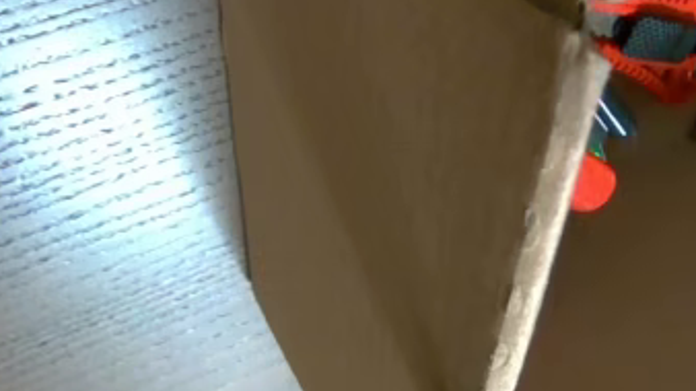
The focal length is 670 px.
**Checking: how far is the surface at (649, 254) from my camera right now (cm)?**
20 cm

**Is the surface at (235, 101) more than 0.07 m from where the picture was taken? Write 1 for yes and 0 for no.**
1

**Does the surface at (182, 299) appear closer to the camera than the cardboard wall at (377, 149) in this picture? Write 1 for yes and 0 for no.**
0

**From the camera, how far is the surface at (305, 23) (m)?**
0.10 m

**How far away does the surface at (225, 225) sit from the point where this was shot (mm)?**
183 mm

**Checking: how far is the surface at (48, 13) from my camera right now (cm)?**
13 cm

